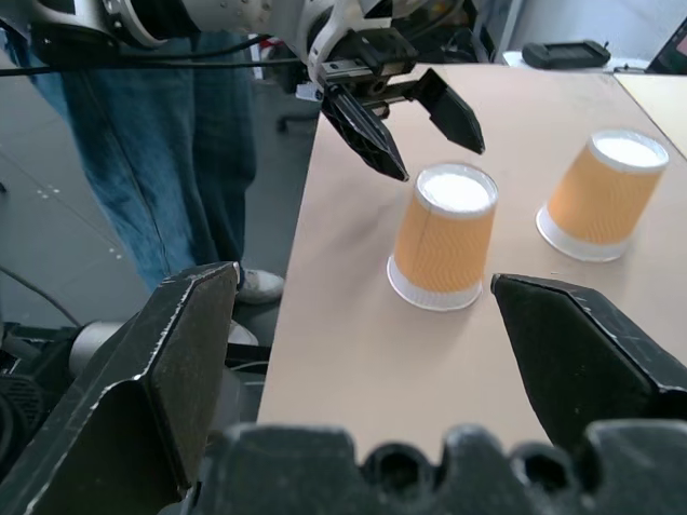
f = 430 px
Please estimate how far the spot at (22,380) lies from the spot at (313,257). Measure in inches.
~10.1 inches.

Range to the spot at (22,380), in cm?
~33.7 centimetres.

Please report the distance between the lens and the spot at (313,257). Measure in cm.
~34.2 centimetres.

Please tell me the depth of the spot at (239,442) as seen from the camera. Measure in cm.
~4.9 centimetres.

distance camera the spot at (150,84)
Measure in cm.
~56.2 centimetres.

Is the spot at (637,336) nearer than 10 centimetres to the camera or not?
Yes.

